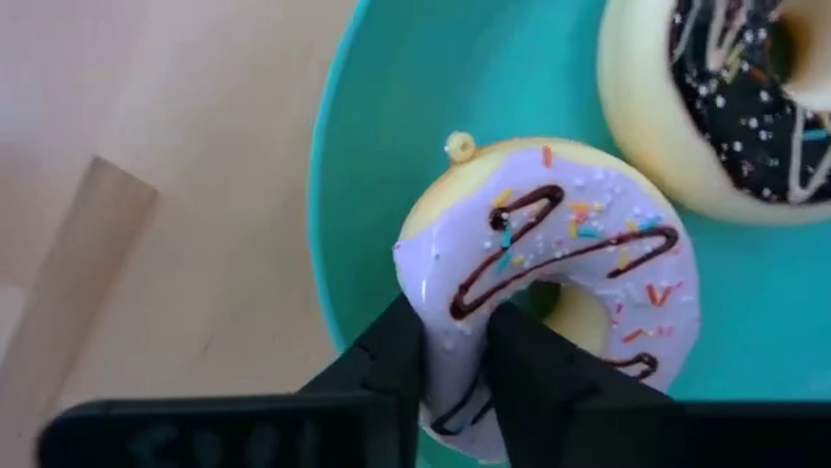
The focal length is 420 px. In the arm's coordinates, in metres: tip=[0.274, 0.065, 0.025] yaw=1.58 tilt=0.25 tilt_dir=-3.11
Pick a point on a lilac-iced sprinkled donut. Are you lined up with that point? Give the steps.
Lilac-iced sprinkled donut: at (570, 247)
Spot straight below the gripper: (457, 312)
Gap right in the picture ≈ 0.022 m
Gap up in the picture ≈ 0.019 m
Picture right, in the arm's axes = (cos(yaw), sin(yaw)) = (cos(1.58), sin(1.58)) = (-0.009, 1.000)
Picture up, in the arm's axes = (-sin(yaw), cos(yaw)) = (-1.000, -0.009)
Move = gap right × picture right + gap up × picture up = 0.022 × (-0.009, 1.000) + 0.019 × (-1.000, -0.009) = (-0.019, 0.022) m
Target = tip + move = (0.274, 0.065) + (-0.019, 0.022) = (0.255, 0.087) m
Distance to move = √((-0.019)² + 0.022²) = 0.029 m
Lined up (within 0.02 m)? 0.029 ≥ 0.02, so no
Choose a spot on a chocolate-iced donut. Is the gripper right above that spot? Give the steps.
Chocolate-iced donut: at (727, 105)
Spot straight below the gripper: (457, 312)
Gap right in the picture ≈ 0.059 m
Gap up in the picture ≈ 0.050 m
Picture right, in the arm's axes = (cos(yaw), sin(yaw)) = (cos(1.58), sin(1.58)) = (-0.009, 1.000)
Picture up, in the arm's axes = (-sin(yaw), cos(yaw)) = (-1.000, -0.009)
Move = gap right × picture right + gap up × picture up = 0.059 × (-0.009, 1.000) + 0.050 × (-1.000, -0.009) = (-0.051, 0.059) m
Target = tip + move = (0.274, 0.065) + (-0.051, 0.059) = (0.223, 0.124) m
Distance to move = √((-0.051)² + 0.059²) = 0.078 m
Lined up (within 0.02 m)? 0.078 ≥ 0.02, so no
